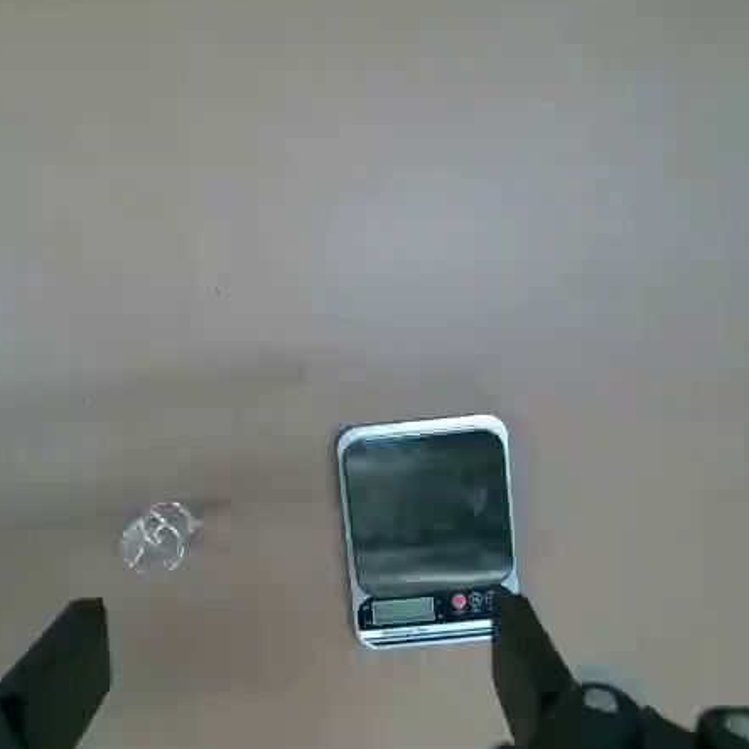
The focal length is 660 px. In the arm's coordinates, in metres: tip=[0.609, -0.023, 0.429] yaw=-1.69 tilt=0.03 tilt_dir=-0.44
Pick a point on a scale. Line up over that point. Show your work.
Scale: pixel (424, 484)
Going straight down, the gripper lands at: (329, 389)
Error right in the picture ≈ 0.081 m
Error up in the picture ≈ -0.080 m
Picture right, in the arm's axes = (cos(yaw), sin(yaw)) = (cos(-1.69), sin(-1.69)) = (-0.119, -0.993)
Picture up, in the arm's axes = (-sin(yaw), cos(yaw)) = (0.993, -0.119)
Move = error right × picture right + error up × picture up = 0.081 × (-0.119, -0.993) + (-0.080) × (0.993, -0.119) = (-0.089, -0.071) m
New position = tip + move = (0.609, -0.023) + (-0.089, -0.071) = (0.520, -0.094) m
Distance to move = √((-0.089)² + (-0.071)²) = 0.114 m
Lined up already (within 0.02 m)? 0.114 ≥ 0.02, so no
